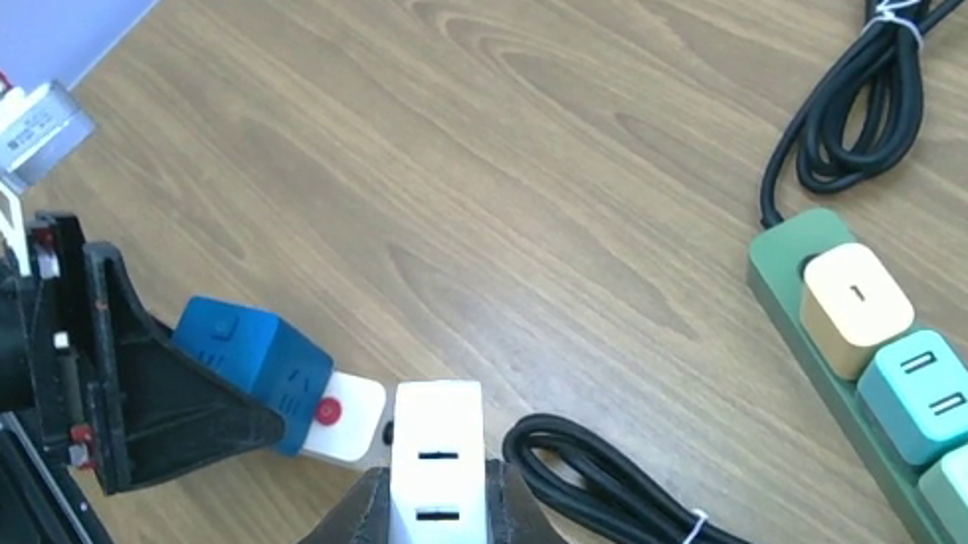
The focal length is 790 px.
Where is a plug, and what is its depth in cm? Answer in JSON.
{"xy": [917, 390], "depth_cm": 28.1}
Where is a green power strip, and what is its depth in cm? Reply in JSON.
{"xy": [780, 248], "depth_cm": 37.0}
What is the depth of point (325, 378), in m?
0.421
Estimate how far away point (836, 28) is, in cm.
43.3
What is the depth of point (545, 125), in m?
0.474
